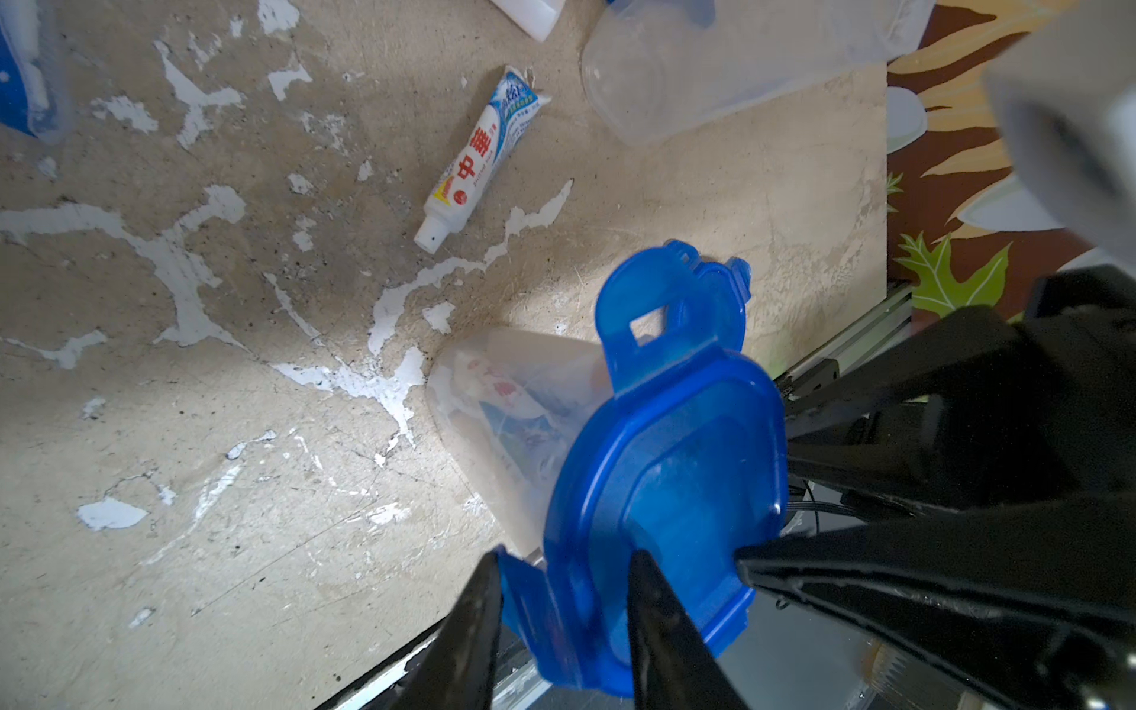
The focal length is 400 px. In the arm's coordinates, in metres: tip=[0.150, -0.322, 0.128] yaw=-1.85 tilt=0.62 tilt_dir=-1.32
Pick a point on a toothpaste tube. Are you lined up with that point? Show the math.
Toothpaste tube: pixel (480, 160)
Going straight down, the gripper lands at: (565, 576)
Offset right in the image ~ 0.026 m (measured in the arm's xy plane; from this camera angle, the point appears left of the landing spot)
Offset up in the image ~ 0.117 m
Image right, in the arm's axes = (cos(yaw), sin(yaw)) = (cos(-1.85), sin(-1.85)) = (-0.276, -0.961)
Image up, in the arm's axes = (-sin(yaw), cos(yaw)) = (0.961, -0.276)
Move = offset right * image right + offset up * image up = 0.026 * (-0.276, -0.961) + 0.117 * (0.961, -0.276) = (0.105, -0.057) m
New position = tip + move = (0.150, -0.322) + (0.105, -0.057) = (0.255, -0.379) m
Length of the move = sqrt(0.105**2 + (-0.057)**2) = 0.119 m
Lined up (within 0.02 m)? 0.119 >= 0.02, so no
